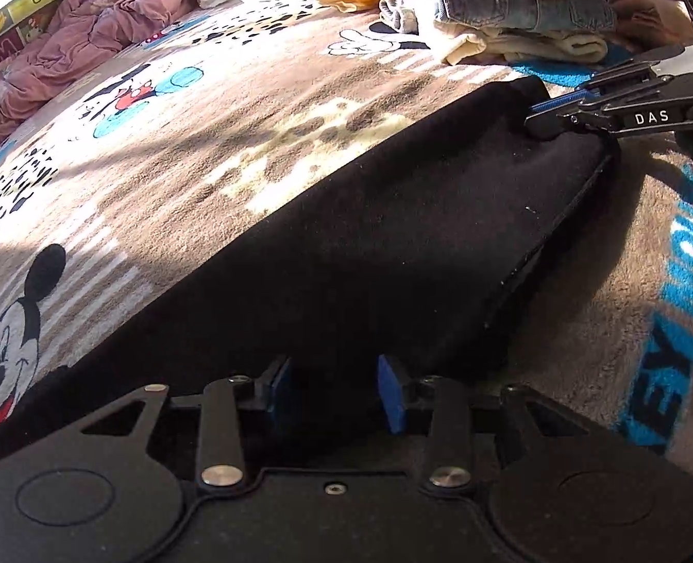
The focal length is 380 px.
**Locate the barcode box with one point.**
There isn't a barcode box in this view.

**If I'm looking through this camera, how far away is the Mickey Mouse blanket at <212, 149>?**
12.0 inches

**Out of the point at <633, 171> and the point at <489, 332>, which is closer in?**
the point at <489, 332>

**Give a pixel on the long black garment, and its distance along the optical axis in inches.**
<376, 232>, 7.7 inches

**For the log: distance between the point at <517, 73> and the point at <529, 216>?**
8.6 inches

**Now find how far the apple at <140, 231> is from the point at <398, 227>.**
No apple in view, so I can't say.

